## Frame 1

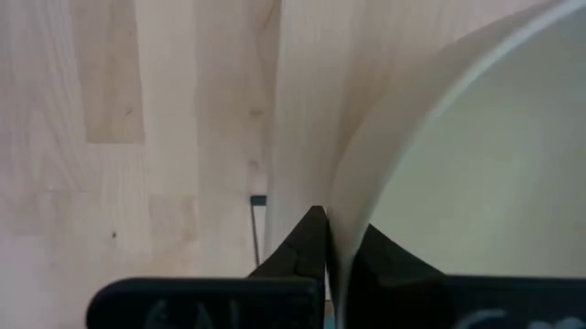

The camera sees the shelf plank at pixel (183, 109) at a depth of 0.264 m.
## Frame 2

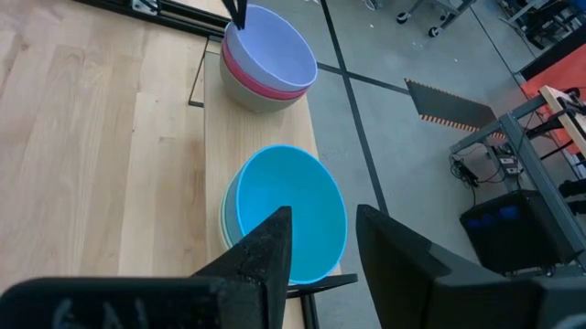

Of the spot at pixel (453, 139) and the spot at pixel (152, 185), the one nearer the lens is the spot at pixel (152, 185).
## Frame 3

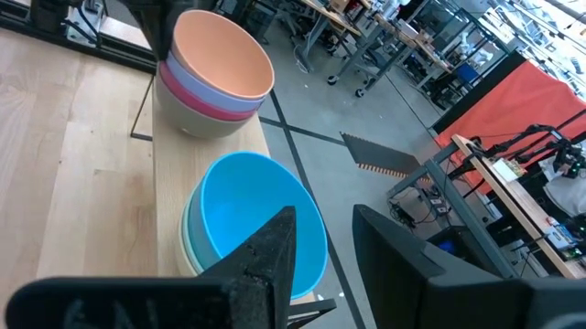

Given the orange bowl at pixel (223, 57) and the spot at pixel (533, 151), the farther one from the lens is the spot at pixel (533, 151).
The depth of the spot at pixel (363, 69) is 4.296 m.
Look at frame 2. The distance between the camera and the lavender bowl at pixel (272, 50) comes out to 0.492 m.
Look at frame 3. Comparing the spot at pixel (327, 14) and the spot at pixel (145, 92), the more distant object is the spot at pixel (327, 14).
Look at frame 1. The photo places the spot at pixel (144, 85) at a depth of 0.253 m.
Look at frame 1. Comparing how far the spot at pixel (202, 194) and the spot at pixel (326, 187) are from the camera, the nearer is the spot at pixel (326, 187).
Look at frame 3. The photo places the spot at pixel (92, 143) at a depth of 0.515 m.
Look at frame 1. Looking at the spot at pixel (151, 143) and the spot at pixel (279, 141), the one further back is the spot at pixel (151, 143).
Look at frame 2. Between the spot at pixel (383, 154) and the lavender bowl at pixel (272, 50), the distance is 1.869 m.
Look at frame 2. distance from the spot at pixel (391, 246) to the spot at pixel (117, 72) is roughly 0.667 m
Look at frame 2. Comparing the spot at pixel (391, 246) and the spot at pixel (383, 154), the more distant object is the spot at pixel (383, 154).
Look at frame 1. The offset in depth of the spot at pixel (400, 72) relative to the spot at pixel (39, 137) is -0.114 m.
